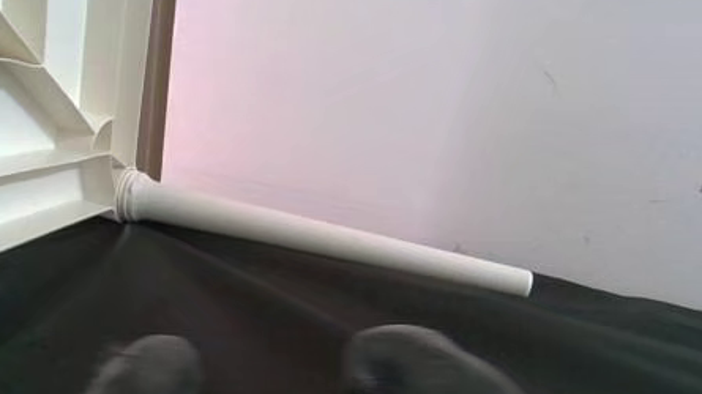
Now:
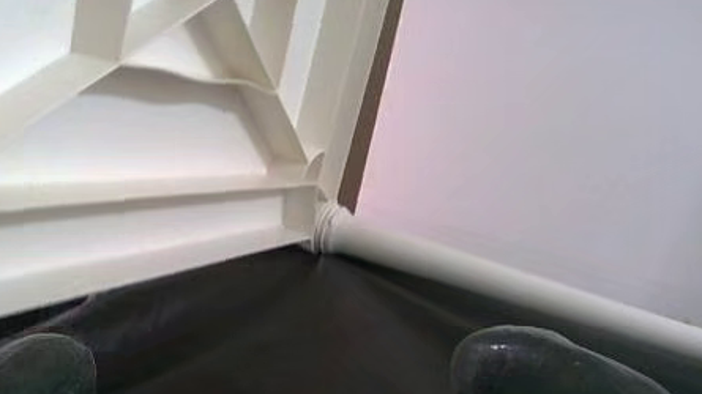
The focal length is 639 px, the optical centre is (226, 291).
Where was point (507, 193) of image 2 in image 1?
[299, 141]
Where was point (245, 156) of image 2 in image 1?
[25, 133]
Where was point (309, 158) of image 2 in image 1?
[96, 129]
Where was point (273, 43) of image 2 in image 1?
[33, 10]
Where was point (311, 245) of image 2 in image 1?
[115, 214]
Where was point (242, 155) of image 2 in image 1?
[20, 132]
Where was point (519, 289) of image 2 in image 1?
[315, 234]
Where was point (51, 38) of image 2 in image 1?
out of view
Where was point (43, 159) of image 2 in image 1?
out of view
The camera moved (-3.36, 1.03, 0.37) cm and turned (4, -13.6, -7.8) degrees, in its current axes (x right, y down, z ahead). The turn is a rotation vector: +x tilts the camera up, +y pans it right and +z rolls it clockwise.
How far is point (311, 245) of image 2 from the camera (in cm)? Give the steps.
Same point in image 1: (115, 214)
Lens distortion: small
With the camera's turn undone = (115, 214) rotated by (-4, 13.6, 7.8) degrees = (276, 256)
Disparity in x = 276 - 311 = -35 px
Pixels from centre = 276 - 226 = 50 px
Depth = (focal length * move right - pixels from centre * move ahead) / disparity = (639 * (-3.36) - 50 * 0.37) / (-35) = (-2147.04 - 18.5) / (-35) = -2165.54 / (-35) = 61.9 cm
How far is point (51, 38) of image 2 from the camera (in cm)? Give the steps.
Same point in image 1: out of view, so can't triangulate
Depth by eye: about 28.3 cm
